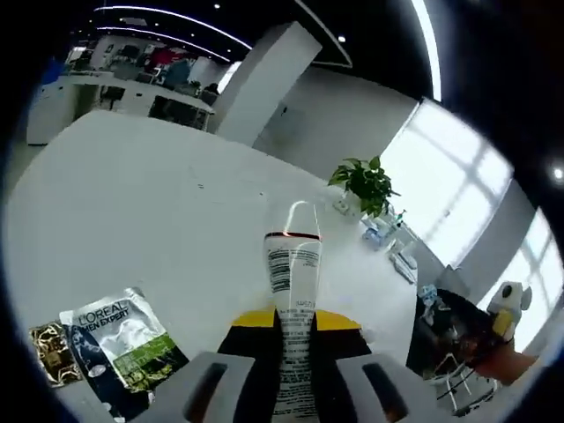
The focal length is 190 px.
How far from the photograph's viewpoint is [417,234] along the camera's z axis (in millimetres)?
1897

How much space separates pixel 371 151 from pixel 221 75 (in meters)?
5.560

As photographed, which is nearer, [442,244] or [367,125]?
[442,244]

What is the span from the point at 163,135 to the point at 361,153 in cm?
242.6

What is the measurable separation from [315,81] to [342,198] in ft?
10.082

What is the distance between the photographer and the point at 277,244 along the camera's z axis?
0.386 feet

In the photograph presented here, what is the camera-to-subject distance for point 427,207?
5.976ft

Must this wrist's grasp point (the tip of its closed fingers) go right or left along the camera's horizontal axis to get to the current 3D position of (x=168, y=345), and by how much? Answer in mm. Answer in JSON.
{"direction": "left", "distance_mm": 116}

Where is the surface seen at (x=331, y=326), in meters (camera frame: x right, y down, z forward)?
(0.021, 0.053, 0.083)

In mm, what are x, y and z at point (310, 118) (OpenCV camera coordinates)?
(346, -1791, 2807)

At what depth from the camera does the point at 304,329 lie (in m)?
0.090

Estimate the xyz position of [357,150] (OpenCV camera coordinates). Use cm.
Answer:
(94.5, -103.4, 236.6)

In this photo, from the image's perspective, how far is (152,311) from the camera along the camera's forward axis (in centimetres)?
13.9

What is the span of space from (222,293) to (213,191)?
263mm

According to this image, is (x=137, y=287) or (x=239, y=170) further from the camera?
(x=239, y=170)

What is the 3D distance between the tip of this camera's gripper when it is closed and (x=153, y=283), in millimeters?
163

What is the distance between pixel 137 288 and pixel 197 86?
196.88 inches

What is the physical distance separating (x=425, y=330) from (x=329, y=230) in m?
1.245

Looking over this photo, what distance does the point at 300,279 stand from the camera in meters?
0.105

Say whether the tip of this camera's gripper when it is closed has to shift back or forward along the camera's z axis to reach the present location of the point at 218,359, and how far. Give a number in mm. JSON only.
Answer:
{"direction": "back", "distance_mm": 69}

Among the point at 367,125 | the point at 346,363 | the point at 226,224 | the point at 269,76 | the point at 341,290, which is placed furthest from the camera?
the point at 367,125

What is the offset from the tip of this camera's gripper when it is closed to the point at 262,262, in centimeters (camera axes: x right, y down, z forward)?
(-4.6, 1.7, 19.3)

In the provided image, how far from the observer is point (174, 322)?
14.8 centimetres

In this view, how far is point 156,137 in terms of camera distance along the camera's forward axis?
44.0 centimetres

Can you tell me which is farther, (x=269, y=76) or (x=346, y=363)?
(x=269, y=76)

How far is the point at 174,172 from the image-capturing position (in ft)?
1.196

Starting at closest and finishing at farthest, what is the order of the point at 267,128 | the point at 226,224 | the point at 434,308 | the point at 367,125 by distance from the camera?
the point at 226,224 < the point at 434,308 < the point at 367,125 < the point at 267,128
